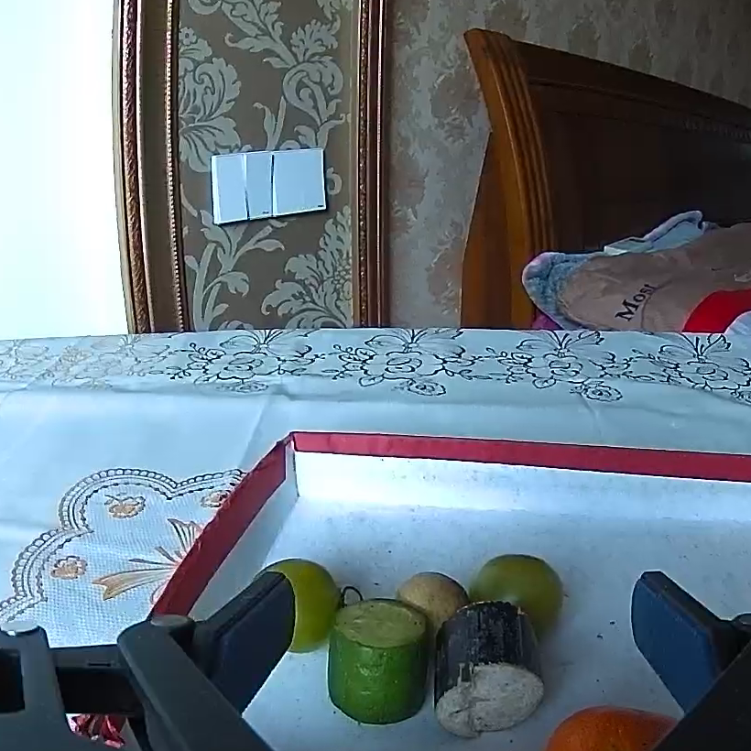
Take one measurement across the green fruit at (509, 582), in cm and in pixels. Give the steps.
Physical size ~ 3.2 cm
Opposite edges: (481, 568), (561, 607)
Size in pixels = sqrt((561 - 481)**2 + (607 - 568)**2) = 89 px
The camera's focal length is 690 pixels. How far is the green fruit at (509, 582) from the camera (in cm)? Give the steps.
Depth = focal length * physical size / size in pixels = 690 * 3.2 / 89 = 24.8 cm
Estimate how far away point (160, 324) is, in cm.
78.3
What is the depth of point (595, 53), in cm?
135.7
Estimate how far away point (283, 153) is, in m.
0.84
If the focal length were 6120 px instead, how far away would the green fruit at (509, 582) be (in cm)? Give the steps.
Depth = focal length * physical size / size in pixels = 6120 * 3.2 / 89 = 220.0 cm
